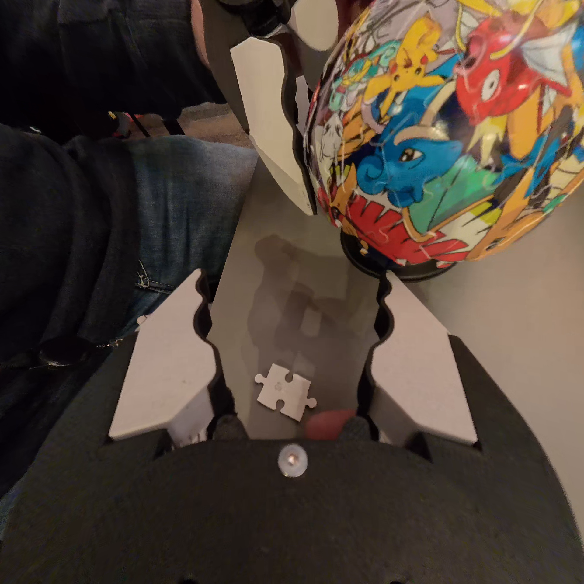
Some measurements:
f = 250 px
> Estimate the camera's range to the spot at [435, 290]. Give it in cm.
16.5 centimeters
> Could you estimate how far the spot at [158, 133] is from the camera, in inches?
76.5 inches
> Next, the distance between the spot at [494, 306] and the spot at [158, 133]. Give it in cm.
249.3 centimeters
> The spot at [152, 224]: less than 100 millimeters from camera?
no
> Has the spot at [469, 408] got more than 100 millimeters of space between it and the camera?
no
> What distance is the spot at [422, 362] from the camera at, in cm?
7.6 centimeters
